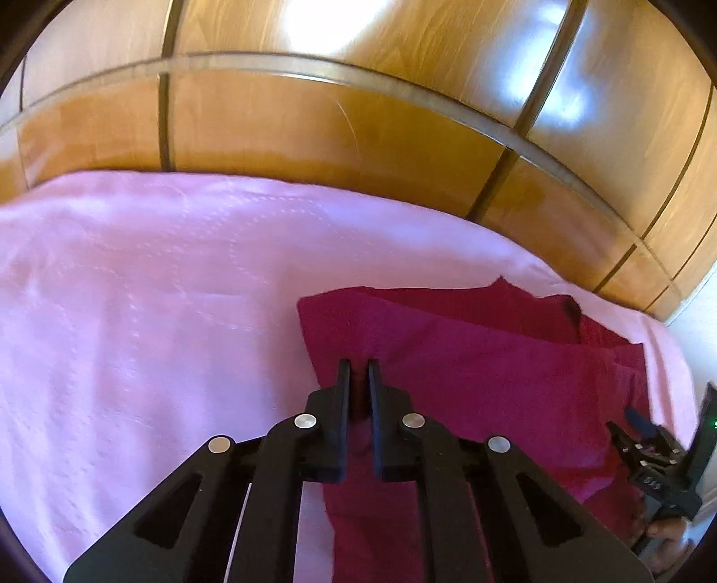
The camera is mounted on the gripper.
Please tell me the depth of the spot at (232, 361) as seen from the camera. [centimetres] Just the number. 13.8
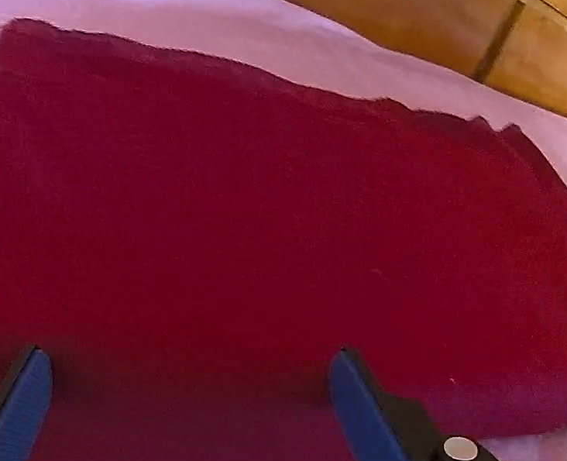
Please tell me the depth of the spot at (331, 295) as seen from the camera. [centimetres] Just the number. 19.7
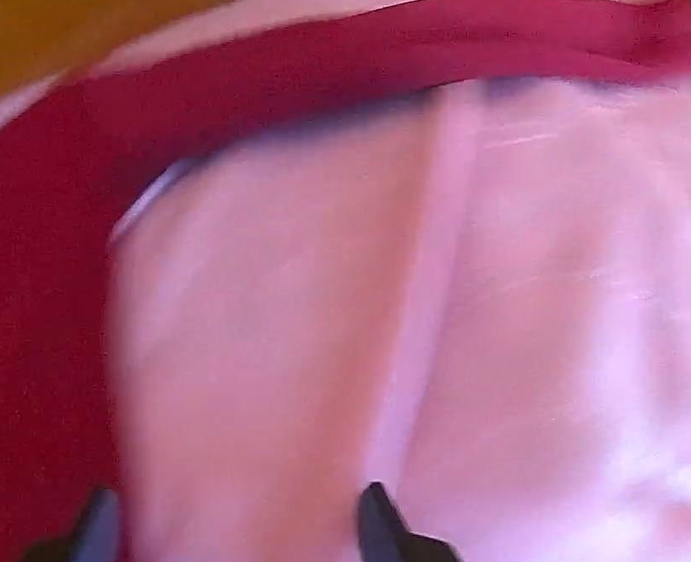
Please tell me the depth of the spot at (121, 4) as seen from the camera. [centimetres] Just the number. 49.3
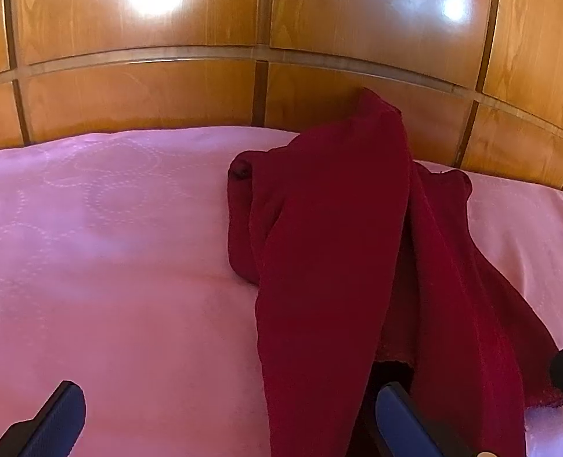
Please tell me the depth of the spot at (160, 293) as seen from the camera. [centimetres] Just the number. 24.3
